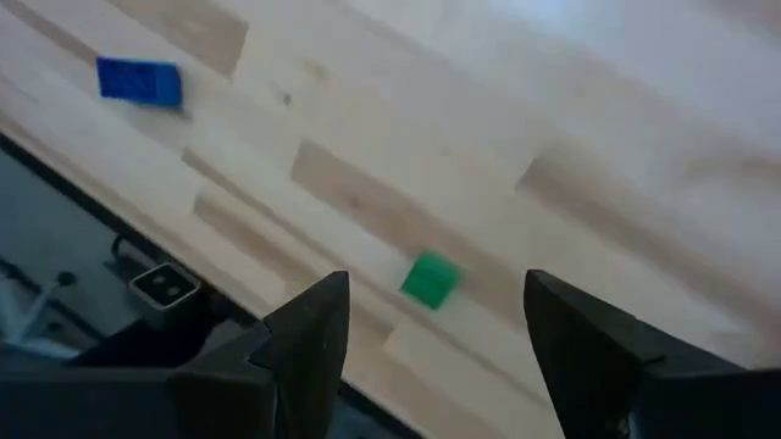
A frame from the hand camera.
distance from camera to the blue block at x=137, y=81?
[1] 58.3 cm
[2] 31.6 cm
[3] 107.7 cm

2

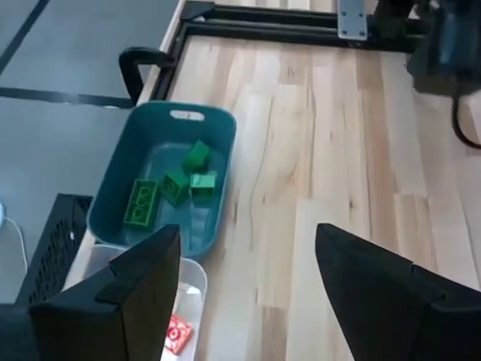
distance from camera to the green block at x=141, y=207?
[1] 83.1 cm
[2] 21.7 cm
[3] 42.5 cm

3

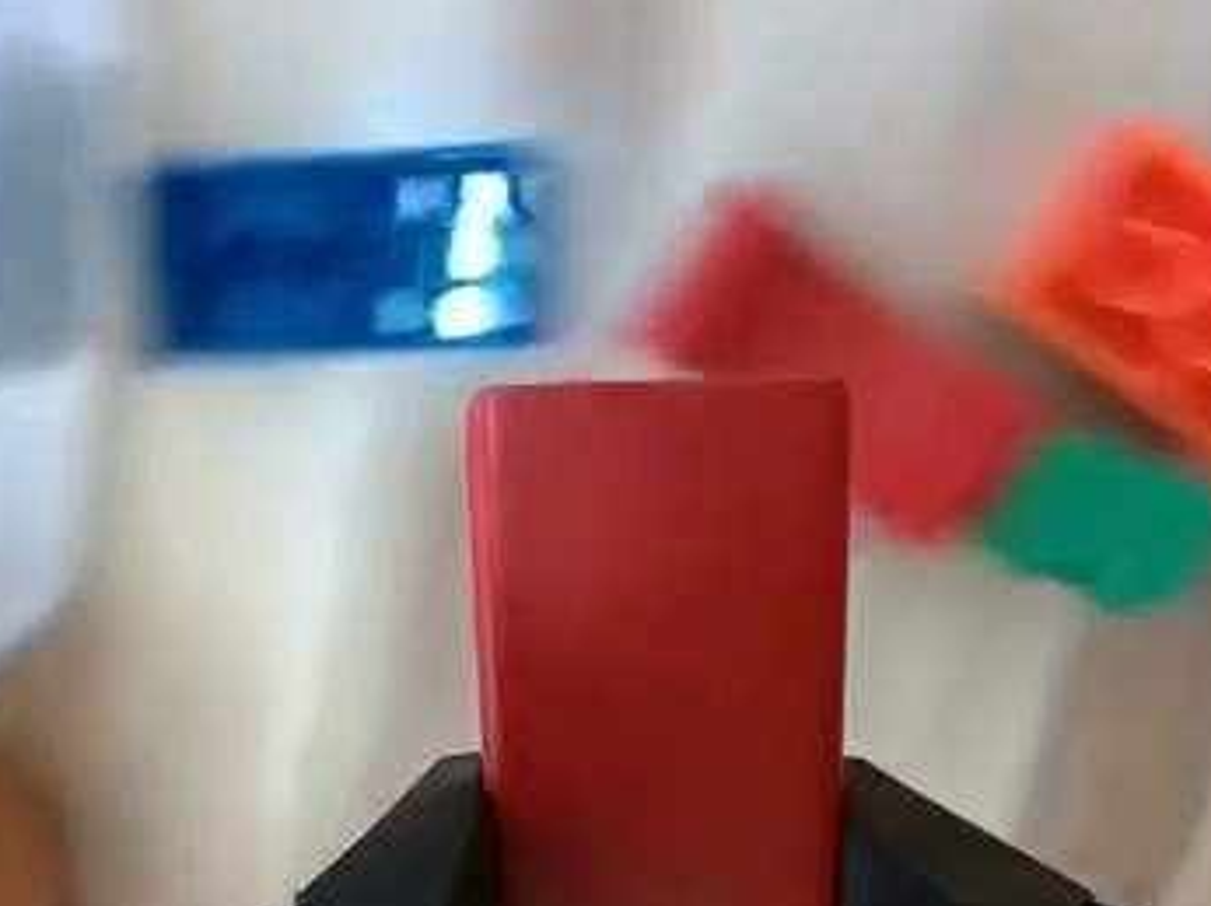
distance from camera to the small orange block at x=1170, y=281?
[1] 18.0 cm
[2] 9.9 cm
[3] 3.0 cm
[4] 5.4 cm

1

